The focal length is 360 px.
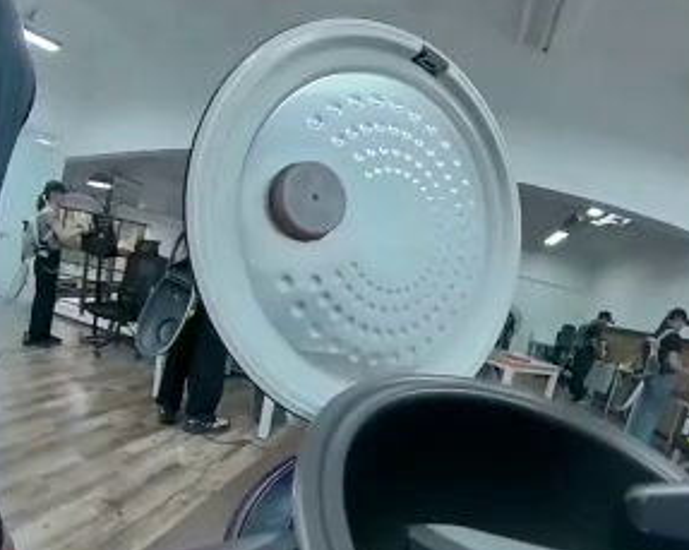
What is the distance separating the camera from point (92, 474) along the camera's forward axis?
1.310 meters

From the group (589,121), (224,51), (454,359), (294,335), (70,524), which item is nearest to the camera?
(294,335)

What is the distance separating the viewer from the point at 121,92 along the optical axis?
3897 mm

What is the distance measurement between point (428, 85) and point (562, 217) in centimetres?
580.1

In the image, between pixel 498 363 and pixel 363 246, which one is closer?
pixel 363 246

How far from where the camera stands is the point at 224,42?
3467 millimetres

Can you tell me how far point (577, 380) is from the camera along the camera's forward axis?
4.775 metres

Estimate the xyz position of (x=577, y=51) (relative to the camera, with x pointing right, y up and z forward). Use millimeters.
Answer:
(1887, 1947, 2587)

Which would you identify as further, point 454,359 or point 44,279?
point 44,279

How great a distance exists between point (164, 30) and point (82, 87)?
1394mm

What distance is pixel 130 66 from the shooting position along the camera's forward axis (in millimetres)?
3857

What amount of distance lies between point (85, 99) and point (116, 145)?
1067 mm

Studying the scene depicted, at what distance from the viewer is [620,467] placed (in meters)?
0.164

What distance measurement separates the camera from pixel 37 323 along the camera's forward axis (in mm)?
2718

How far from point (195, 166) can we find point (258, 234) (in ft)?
0.154

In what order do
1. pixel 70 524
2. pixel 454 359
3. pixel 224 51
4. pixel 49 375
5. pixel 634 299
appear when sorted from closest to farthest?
pixel 454 359, pixel 70 524, pixel 49 375, pixel 224 51, pixel 634 299

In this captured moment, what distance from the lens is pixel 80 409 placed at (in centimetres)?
187.2

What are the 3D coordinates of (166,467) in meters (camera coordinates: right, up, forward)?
(-0.887, -0.910, 1.509)

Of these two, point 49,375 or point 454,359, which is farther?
point 49,375

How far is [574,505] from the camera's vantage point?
5.62 inches

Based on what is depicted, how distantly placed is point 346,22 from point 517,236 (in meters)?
0.210

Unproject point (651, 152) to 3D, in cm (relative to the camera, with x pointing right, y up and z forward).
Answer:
(242.4, 109.6, 240.3)

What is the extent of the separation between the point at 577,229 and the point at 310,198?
5.958m
